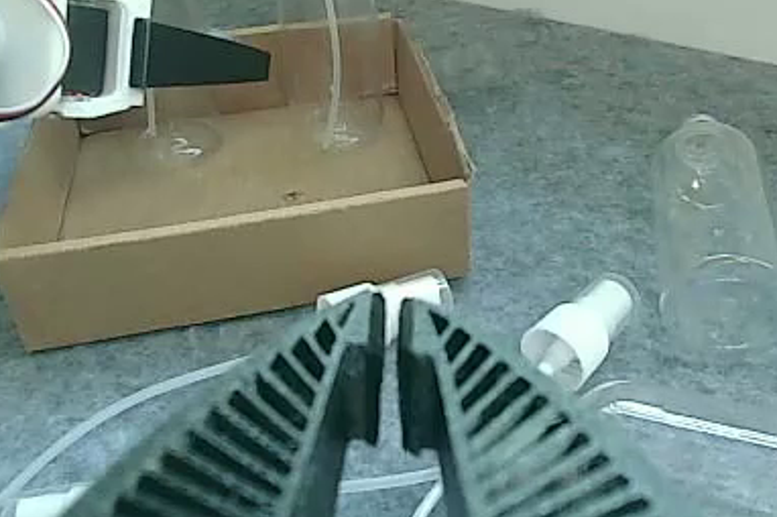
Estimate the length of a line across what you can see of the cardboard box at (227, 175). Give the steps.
Physical size ≈ 15.6 cm
Opposite edges: (0, 215), (459, 136)
Size in the image = √((459 - 0)² + (215 - 136)²) = 466 px
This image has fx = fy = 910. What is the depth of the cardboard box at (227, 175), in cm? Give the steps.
Distance from the camera = focal length · physical size / size in the image = 910 · 15.6 / 466 = 30.5 cm
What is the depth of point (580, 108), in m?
0.427
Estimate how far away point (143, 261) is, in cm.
28.9
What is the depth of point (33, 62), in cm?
27.9
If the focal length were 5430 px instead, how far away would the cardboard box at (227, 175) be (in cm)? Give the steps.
Distance from the camera = focal length · physical size / size in the image = 5430 · 15.6 / 466 = 181.8 cm
